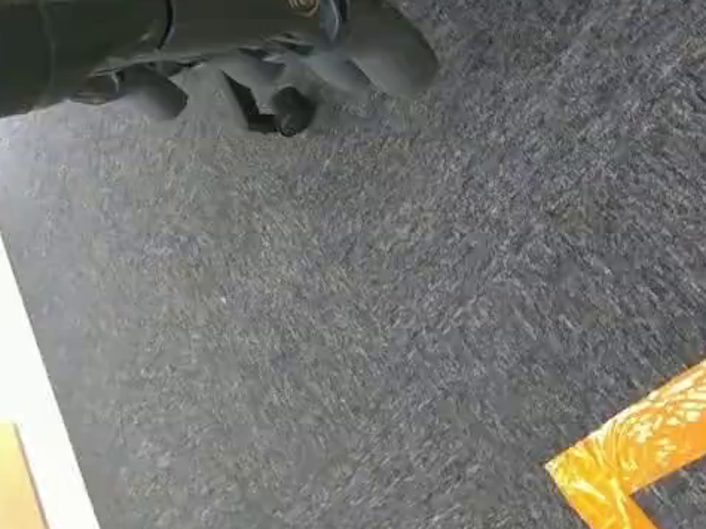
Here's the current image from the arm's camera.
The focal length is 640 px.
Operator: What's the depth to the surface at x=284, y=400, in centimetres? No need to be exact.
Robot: 94 centimetres.
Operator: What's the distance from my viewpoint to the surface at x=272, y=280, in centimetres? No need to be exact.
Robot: 92 centimetres.
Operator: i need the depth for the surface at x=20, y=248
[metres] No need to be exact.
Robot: 1.77 metres.
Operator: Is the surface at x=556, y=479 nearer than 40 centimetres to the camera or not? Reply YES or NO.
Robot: NO.
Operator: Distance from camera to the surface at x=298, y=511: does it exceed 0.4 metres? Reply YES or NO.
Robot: YES.
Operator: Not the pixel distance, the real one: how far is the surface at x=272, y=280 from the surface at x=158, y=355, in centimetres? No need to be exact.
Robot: 43 centimetres.
